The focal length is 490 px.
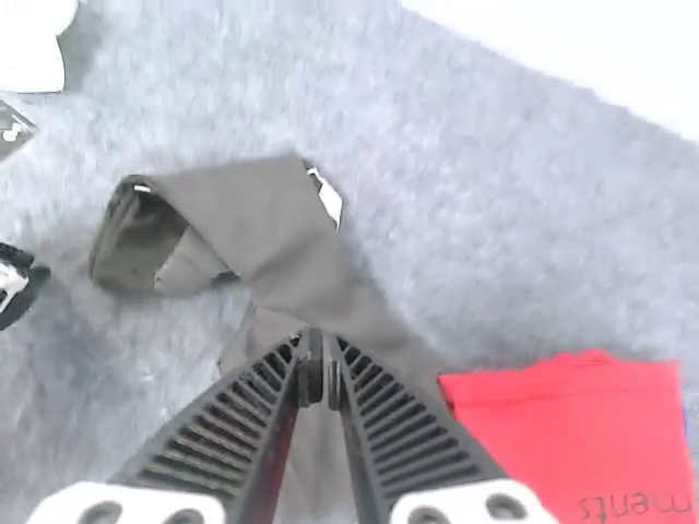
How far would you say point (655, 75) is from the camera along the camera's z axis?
0.392m

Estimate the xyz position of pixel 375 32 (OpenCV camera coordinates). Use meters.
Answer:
(0.012, -0.189, 0.405)

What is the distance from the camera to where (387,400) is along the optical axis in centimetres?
10.9

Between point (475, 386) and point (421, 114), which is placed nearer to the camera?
point (475, 386)

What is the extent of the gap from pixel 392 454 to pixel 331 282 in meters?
0.235

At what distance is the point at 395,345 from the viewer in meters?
0.328

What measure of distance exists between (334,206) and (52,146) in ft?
0.628

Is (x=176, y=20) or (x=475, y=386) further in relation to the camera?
(x=176, y=20)

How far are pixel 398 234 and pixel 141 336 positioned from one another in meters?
0.182

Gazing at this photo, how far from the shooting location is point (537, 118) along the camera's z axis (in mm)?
407

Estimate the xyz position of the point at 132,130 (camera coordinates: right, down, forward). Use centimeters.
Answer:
(-15.7, -9.1, 34.2)

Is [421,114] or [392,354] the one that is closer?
[392,354]

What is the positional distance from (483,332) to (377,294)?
3.12 inches

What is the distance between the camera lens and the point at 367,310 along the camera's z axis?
1.083 ft

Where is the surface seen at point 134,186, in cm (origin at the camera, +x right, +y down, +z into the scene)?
(-12.0, -4.1, 26.4)

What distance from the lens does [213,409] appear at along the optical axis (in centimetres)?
9.8

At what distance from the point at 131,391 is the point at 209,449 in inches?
9.42

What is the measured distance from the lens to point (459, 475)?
8.4cm

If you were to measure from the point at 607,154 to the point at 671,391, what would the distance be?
0.660 feet

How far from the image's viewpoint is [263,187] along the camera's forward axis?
1.037 ft

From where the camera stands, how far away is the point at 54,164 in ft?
1.069
